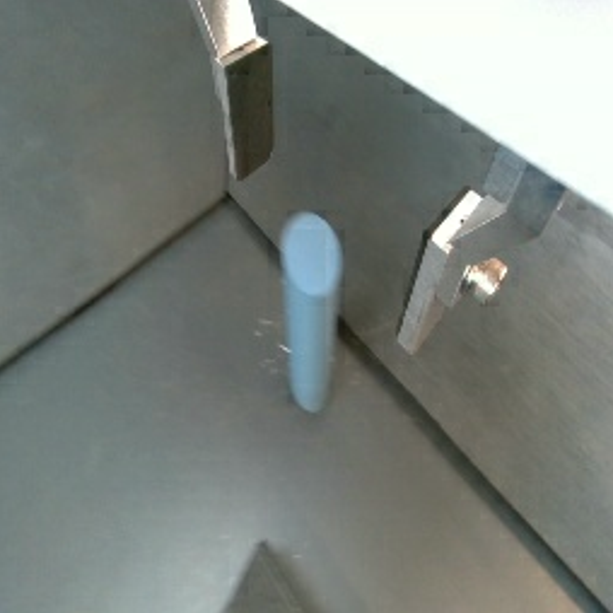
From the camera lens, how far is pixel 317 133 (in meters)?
0.300

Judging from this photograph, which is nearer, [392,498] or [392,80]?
[392,498]

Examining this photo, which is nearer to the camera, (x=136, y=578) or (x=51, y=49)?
(x=136, y=578)

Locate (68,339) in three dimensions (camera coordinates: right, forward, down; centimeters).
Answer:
(-18.6, 28.9, 1.9)

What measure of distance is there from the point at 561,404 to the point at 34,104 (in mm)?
381

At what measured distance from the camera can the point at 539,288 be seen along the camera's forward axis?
0.221 m

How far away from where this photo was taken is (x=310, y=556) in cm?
22.2

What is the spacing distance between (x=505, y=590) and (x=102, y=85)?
1.251 ft

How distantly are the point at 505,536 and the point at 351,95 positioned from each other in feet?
0.812

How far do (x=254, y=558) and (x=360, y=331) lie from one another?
0.136 meters

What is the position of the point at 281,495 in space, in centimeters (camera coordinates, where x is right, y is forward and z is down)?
(-1.6, 23.8, 9.0)

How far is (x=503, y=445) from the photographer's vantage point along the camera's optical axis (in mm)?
228

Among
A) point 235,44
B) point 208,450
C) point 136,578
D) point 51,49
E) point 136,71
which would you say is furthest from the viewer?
point 136,71

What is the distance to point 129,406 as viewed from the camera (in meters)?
0.264

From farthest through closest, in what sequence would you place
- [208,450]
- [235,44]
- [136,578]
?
1. [208,450]
2. [136,578]
3. [235,44]

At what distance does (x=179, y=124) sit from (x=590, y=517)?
0.356 meters

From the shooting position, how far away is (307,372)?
22.9 centimetres

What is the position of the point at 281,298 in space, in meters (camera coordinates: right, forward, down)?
(-0.021, 0.308, -0.005)

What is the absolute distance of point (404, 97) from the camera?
0.266 meters

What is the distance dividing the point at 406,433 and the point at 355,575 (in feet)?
0.250

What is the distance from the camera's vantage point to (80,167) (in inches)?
11.41

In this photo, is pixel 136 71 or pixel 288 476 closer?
pixel 288 476

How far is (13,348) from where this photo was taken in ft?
0.904
